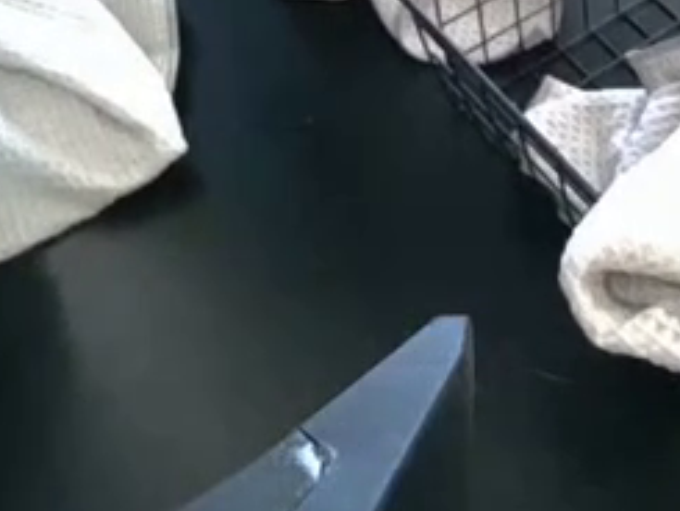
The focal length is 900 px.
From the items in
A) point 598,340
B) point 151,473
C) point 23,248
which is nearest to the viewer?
point 598,340

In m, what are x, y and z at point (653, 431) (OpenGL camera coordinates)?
(0.155, -0.088, -0.433)

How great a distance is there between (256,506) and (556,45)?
52.4 centimetres

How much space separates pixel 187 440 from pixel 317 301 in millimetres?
93

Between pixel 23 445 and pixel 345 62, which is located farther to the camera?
pixel 345 62

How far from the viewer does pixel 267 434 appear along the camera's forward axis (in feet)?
1.53

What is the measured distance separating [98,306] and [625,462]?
11.20 inches

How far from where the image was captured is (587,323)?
31.6 centimetres

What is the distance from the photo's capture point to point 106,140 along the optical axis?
52.4cm

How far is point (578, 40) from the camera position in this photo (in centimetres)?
54.7

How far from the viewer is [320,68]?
569 millimetres

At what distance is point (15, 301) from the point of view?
52.1 centimetres

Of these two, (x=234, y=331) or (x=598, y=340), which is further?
(x=234, y=331)

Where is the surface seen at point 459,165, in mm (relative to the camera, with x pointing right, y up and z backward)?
(70, 53, -521)

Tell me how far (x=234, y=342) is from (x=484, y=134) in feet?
0.60

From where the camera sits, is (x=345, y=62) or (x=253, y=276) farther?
(x=345, y=62)

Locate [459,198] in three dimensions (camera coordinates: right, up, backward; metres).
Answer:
(0.068, 0.033, -0.510)

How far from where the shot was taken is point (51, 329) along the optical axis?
1.675ft

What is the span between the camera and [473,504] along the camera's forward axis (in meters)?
0.43

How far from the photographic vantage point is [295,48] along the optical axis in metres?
0.58

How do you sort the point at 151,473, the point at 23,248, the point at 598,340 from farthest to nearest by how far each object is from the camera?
1. the point at 23,248
2. the point at 151,473
3. the point at 598,340

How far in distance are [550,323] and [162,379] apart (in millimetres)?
199

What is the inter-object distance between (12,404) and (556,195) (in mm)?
289
